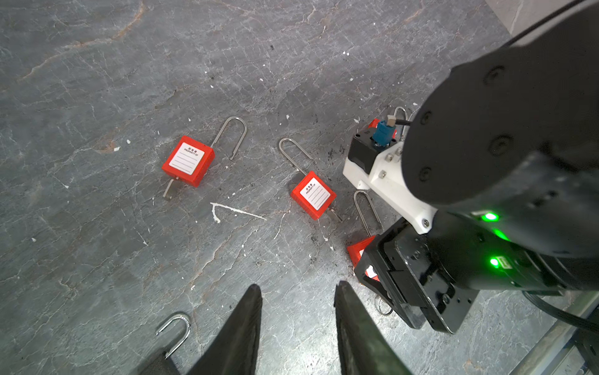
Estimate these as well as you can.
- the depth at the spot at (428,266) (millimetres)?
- 152 mm
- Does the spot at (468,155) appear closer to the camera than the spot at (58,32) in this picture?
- yes
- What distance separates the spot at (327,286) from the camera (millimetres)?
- 253 mm
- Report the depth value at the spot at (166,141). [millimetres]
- 265 mm
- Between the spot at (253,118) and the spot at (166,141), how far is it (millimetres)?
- 114 mm
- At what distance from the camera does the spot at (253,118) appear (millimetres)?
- 300 mm
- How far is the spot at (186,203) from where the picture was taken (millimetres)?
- 249 mm
